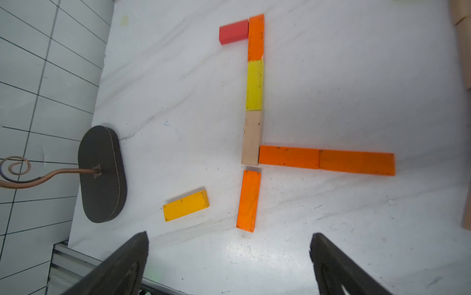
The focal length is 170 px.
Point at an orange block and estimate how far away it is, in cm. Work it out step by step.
Pixel: (248, 200)
Opposite edges: (240, 199), (257, 202)
Apparent size = sqrt((257 - 240)**2 + (202 - 199)**2) = 17 px
Physical size ~ 2.9 cm
Distance = focal length * physical size / apparent size = 170 * 2.9 / 17 = 29.0 cm
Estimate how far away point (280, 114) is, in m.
0.29
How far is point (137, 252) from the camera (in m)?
0.09
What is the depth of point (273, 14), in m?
0.32
